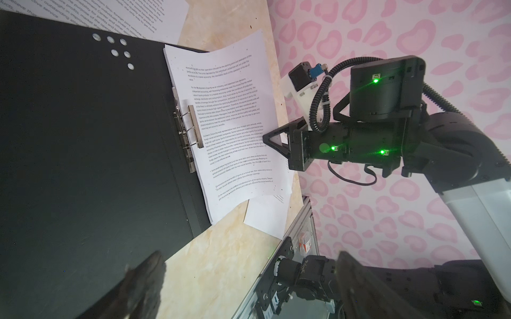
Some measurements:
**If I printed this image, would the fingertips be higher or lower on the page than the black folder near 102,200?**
Lower

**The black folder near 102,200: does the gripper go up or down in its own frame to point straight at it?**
Down

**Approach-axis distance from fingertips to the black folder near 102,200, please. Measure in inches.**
About 4.5 inches

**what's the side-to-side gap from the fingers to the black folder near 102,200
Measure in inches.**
Left by 7.0 inches

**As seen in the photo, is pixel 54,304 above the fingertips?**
No

